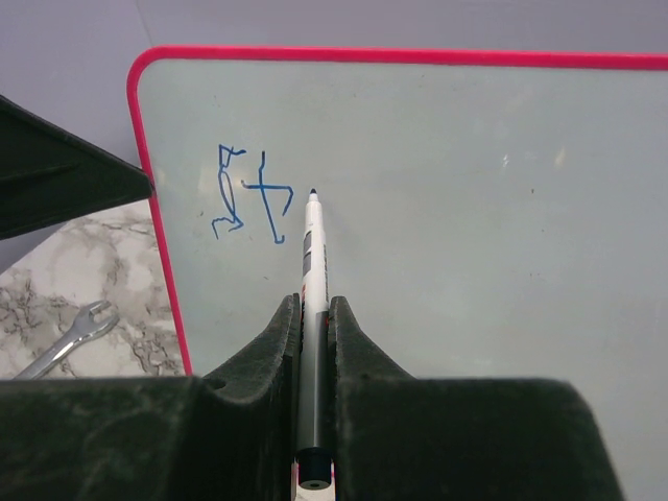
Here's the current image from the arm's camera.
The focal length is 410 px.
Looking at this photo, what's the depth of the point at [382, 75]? 17.7 cm
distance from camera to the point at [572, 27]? 36.7 cm
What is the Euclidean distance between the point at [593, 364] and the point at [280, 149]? 20.3 cm
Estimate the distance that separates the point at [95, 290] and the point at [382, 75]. 43.6 cm
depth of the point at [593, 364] 22.2 cm
